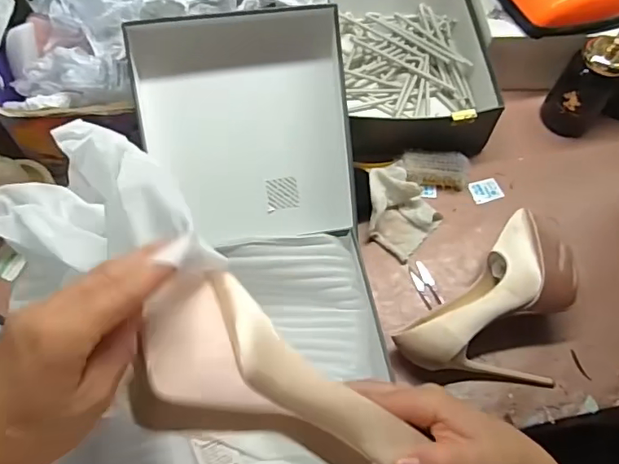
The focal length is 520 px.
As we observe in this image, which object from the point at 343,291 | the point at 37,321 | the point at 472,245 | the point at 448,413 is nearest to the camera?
the point at 37,321

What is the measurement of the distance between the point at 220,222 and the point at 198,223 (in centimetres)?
2.9

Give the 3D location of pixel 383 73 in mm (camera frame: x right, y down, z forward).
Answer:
(119, -255, 845)

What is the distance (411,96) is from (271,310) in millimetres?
442

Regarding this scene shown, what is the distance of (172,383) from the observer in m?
0.293

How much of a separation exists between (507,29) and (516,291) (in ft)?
1.348

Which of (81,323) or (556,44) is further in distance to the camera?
(556,44)

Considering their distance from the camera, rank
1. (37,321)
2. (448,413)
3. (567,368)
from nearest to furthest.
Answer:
1. (37,321)
2. (448,413)
3. (567,368)

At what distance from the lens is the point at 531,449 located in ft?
1.128

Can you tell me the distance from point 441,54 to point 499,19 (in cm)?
10.0

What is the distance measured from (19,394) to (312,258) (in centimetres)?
39.1

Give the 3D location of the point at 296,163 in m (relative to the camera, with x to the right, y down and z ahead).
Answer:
(-0.016, -0.090, 0.685)

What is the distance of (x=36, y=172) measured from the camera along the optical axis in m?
0.663

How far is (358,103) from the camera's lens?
2.730 feet

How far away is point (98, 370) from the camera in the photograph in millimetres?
270

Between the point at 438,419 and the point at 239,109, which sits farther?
the point at 239,109

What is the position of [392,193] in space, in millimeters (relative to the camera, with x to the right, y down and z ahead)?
(115, -54, 732)

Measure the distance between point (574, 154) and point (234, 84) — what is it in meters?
0.513

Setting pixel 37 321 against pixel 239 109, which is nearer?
pixel 37 321

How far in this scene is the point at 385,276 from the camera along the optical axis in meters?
0.695

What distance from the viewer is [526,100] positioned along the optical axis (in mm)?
819

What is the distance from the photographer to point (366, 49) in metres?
0.854

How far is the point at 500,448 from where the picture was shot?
1.053 ft
